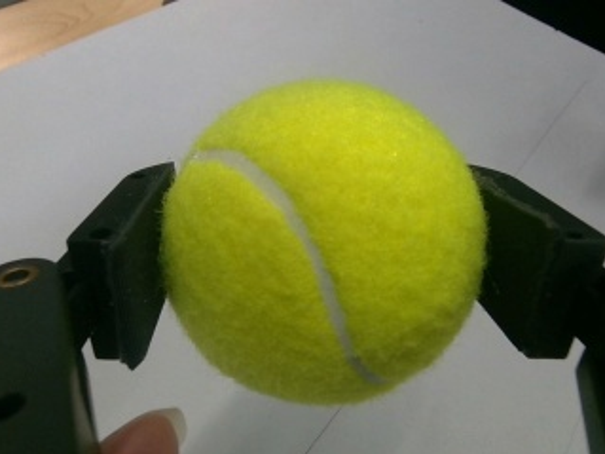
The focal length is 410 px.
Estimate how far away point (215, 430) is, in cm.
17.0
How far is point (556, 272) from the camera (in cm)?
7.6
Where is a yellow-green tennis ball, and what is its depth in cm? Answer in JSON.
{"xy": [325, 230], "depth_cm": 7.0}
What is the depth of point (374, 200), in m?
0.071
